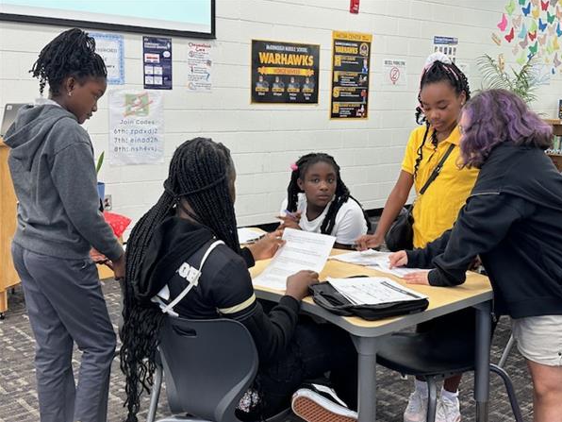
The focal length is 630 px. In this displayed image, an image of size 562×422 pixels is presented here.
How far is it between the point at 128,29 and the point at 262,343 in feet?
11.3

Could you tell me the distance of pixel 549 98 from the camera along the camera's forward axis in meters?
7.92

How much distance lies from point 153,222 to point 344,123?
442 centimetres

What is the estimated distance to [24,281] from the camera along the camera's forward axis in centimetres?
208

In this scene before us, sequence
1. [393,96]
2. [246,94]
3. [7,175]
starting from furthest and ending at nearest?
[393,96], [246,94], [7,175]

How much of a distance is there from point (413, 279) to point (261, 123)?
11.4 ft

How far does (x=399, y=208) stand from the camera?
273 cm

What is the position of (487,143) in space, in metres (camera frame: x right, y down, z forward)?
(0.62, -0.20, 1.90)

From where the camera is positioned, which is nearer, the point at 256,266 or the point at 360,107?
the point at 256,266

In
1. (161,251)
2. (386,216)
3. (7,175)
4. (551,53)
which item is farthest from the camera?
(551,53)

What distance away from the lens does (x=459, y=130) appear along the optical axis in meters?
2.16

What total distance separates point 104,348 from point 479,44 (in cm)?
607

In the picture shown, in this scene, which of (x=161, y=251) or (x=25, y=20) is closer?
(x=161, y=251)

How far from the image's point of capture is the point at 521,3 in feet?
24.1

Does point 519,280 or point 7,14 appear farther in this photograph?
point 7,14

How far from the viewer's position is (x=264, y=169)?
544 cm

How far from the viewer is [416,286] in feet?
6.73

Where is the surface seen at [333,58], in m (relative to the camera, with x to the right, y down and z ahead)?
(0.48, -1.40, 5.76)

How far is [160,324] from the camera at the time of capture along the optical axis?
1.62m

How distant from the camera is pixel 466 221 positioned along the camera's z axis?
1874mm

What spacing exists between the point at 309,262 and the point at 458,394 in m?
1.06

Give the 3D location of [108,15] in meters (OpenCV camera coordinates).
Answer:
(-1.19, -1.35, 4.36)

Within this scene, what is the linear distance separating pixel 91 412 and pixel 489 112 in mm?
1603
